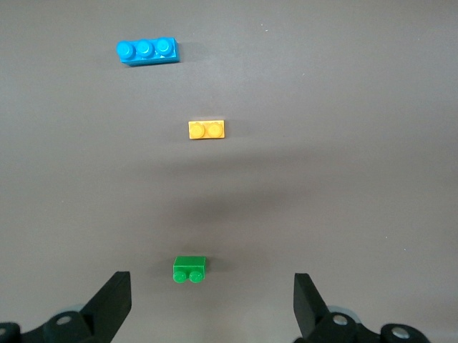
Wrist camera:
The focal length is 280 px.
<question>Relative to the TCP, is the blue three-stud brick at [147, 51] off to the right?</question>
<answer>Nope.</answer>
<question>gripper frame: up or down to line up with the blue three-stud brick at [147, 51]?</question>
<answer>Up.</answer>
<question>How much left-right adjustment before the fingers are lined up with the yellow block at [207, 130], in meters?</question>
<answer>Left: 0.031 m.</answer>
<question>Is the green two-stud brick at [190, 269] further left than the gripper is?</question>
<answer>Yep.</answer>
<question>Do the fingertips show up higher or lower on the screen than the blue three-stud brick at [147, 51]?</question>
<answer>Lower.</answer>
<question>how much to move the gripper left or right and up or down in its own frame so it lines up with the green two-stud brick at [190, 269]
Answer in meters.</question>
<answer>Left: 0.072 m, down: 0.162 m.</answer>
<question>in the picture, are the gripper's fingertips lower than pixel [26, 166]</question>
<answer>Yep.</answer>
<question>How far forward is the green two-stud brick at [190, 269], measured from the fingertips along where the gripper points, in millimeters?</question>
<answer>377 mm.</answer>
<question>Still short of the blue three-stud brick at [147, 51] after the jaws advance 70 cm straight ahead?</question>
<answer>Nope.</answer>
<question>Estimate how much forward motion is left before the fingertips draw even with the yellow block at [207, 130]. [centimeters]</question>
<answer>33.3 cm.</answer>
